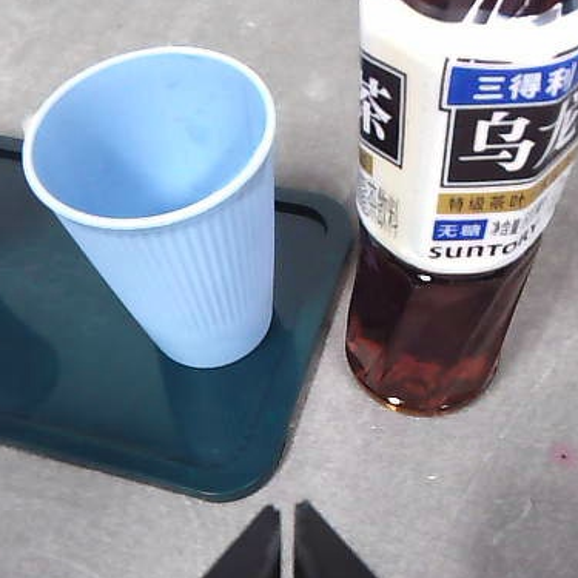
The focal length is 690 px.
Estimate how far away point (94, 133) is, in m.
0.260
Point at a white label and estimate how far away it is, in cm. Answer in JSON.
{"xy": [472, 131], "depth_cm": 16.5}
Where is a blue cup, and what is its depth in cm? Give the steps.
Pixel: (150, 150)
Endpoints: (92, 67), (272, 292)
Span in pixels = sqrt((272 - 92)^2 + (292 - 67)^2) = 288 px
Physical span ≈ 10.7 cm
Distance from the camera = focal length * physical span / span in pixels = 690 * 10.7 / 288 = 25.6 cm
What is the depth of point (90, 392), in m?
0.307
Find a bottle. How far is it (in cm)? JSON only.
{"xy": [481, 84], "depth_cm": 15.4}
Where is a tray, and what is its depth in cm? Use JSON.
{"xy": [19, 353], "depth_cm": 32.0}
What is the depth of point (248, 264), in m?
0.255
